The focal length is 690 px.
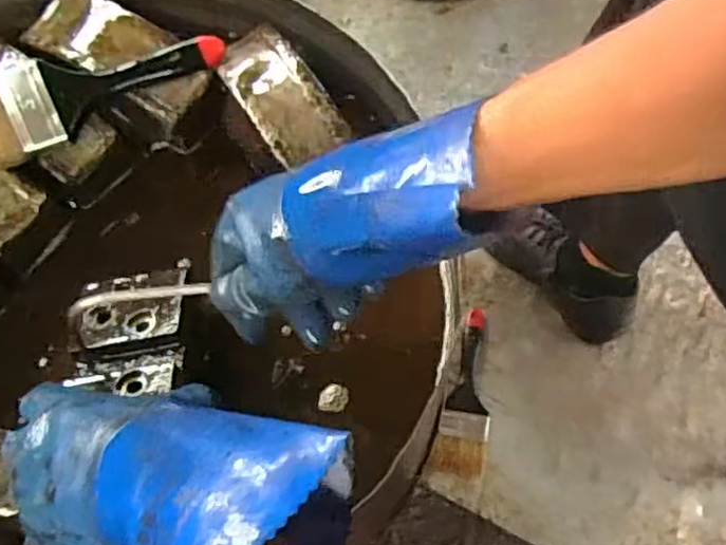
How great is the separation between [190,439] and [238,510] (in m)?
0.056

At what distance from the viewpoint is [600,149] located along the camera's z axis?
12.37 inches

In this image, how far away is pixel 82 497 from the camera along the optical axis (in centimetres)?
35.5

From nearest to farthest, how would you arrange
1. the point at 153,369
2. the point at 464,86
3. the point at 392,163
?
the point at 392,163 < the point at 153,369 < the point at 464,86

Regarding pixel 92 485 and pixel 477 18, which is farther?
pixel 477 18

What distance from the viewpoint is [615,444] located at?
2.618 ft

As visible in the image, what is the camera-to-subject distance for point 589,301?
2.617 feet

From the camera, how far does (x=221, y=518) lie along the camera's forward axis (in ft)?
0.991

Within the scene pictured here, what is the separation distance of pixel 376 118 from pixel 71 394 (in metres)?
0.362

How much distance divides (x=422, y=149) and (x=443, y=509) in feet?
1.839

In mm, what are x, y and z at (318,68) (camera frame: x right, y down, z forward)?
(-39, -184, 637)

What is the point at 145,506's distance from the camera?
329 millimetres

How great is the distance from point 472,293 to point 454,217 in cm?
59.3

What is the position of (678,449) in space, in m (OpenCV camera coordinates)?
(0.385, 0.215, 0.794)

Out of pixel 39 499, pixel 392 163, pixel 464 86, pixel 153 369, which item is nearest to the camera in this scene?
pixel 392 163

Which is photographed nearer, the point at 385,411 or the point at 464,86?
the point at 385,411

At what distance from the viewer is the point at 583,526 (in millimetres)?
756

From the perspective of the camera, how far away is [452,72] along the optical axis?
107.5 centimetres

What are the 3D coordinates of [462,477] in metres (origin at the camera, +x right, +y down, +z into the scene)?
(0.115, 0.238, 0.775)

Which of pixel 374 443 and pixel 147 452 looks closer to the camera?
pixel 147 452

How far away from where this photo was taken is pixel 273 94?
1.799ft

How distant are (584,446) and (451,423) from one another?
16.7 cm

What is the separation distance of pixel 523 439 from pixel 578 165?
0.542 metres
